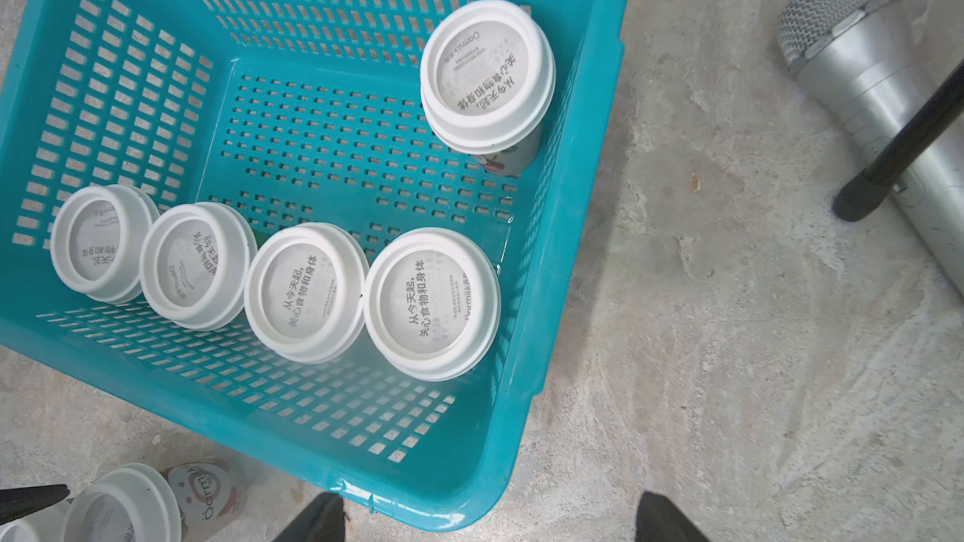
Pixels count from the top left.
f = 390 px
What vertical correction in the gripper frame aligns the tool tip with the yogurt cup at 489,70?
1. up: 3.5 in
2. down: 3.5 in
1.
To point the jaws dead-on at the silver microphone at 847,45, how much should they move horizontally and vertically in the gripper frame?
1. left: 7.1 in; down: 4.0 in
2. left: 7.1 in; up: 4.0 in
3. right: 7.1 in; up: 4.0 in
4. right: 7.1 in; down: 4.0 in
3.
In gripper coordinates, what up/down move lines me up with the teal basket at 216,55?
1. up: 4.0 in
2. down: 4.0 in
1.
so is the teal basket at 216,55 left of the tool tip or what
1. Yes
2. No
1.
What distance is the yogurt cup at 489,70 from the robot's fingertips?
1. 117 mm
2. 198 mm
2.
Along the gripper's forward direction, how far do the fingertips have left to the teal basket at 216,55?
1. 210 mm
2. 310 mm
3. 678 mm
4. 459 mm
2.
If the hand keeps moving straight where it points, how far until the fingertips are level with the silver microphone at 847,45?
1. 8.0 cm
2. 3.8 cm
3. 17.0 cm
3.
